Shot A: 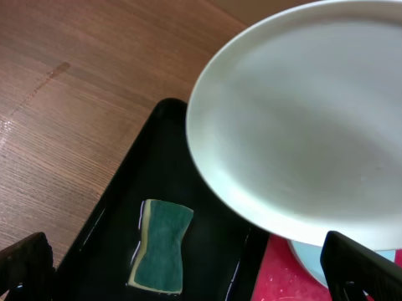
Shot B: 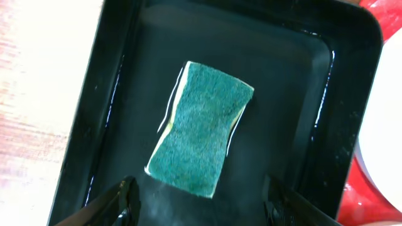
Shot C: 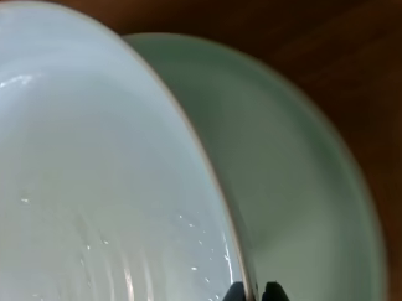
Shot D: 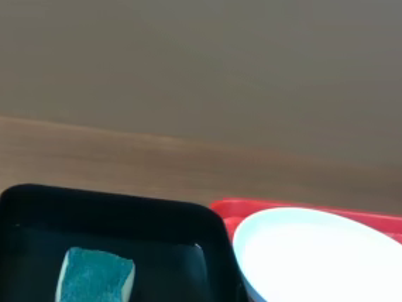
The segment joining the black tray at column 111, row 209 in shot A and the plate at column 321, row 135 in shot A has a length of 22.4 centimetres.
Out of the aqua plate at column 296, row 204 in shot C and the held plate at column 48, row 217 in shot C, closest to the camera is the held plate.
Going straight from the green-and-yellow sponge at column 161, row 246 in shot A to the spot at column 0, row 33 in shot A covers 33.0 centimetres.
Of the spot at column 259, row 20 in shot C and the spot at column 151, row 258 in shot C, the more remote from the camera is the spot at column 259, row 20 in shot C.
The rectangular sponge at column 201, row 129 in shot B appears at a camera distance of 14.4 centimetres.
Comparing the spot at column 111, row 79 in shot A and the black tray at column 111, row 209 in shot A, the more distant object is the spot at column 111, row 79 in shot A.
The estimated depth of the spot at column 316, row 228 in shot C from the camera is 15.9 centimetres.
